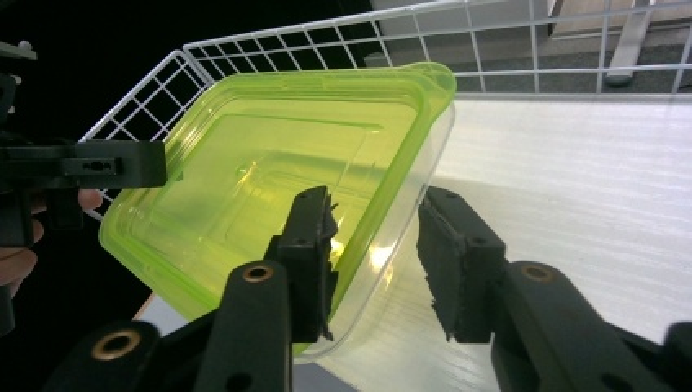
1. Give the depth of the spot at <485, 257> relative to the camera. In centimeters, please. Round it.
Around 7 centimetres.
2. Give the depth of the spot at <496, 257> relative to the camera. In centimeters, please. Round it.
Around 7 centimetres.
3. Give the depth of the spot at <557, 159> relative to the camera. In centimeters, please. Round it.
Around 35 centimetres.
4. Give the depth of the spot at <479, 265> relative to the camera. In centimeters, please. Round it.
Around 8 centimetres.
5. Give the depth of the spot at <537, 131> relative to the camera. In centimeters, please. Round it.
Around 38 centimetres.
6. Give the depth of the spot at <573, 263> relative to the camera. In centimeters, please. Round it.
Around 29 centimetres.
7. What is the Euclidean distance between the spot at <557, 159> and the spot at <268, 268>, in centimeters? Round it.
Around 36 centimetres.
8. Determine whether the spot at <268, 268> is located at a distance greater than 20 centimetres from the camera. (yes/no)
No.
